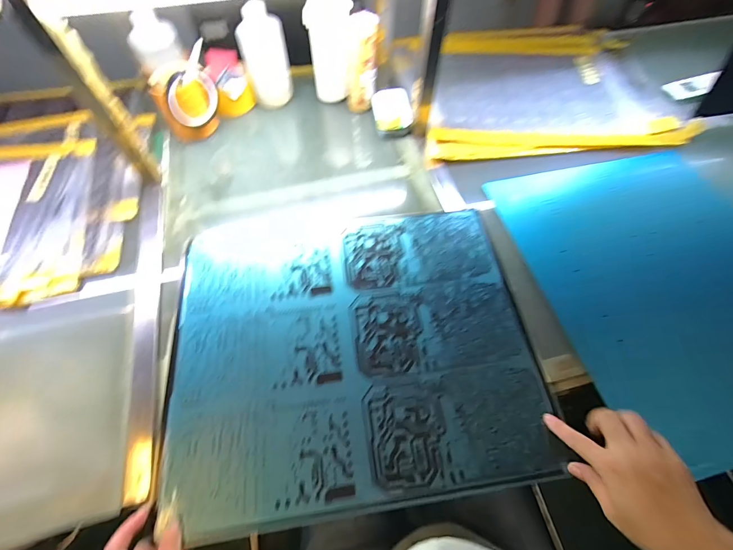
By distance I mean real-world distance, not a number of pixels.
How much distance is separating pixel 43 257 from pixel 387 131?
0.605 metres

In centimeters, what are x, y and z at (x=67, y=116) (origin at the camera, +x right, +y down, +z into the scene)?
(-60.2, -31.8, 68.4)

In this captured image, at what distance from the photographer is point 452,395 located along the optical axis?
0.439 meters

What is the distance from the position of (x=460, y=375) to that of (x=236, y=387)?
29.4cm

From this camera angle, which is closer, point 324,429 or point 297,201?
point 324,429

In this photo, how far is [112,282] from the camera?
1.673 ft

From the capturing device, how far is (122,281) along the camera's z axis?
1.673 ft

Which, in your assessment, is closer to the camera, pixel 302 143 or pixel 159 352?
pixel 159 352

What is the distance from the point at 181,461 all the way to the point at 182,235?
0.335 m

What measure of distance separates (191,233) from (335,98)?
0.393 metres

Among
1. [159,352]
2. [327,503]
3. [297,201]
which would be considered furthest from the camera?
[297,201]

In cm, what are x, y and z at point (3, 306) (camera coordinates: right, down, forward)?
(-50.6, 4.4, 47.3)

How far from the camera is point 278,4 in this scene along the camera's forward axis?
614 millimetres

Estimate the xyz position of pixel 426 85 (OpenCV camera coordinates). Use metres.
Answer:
(0.100, -0.315, 0.565)

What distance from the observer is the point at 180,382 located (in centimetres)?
44.1

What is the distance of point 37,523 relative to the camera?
15.29 inches

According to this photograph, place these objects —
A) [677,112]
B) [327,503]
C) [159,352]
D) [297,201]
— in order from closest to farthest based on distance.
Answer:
1. [327,503]
2. [159,352]
3. [297,201]
4. [677,112]

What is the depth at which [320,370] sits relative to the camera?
45.0 cm

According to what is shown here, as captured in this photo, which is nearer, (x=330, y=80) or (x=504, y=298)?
(x=504, y=298)

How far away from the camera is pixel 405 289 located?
0.506 m

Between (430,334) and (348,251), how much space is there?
18.0 cm

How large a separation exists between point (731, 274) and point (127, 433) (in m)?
0.934

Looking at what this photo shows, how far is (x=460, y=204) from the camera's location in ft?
1.918
